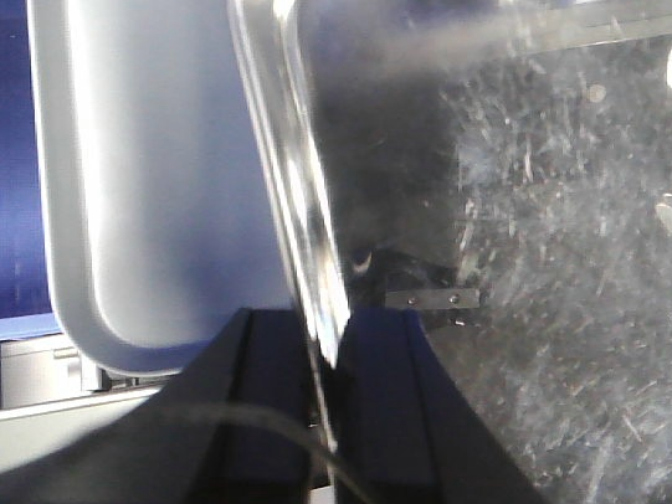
please estimate depth for pixel (332, 248)
Answer:
Approx. 0.158m.
please estimate depth for pixel (445, 132)
Answer:
Approx. 0.162m.
please estimate depth for pixel (314, 379)
Answer:
Approx. 0.102m.
please estimate depth for pixel (509, 374)
Answer:
Approx. 0.169m.
please estimate depth for pixel (150, 70)
Answer:
Approx. 0.221m.
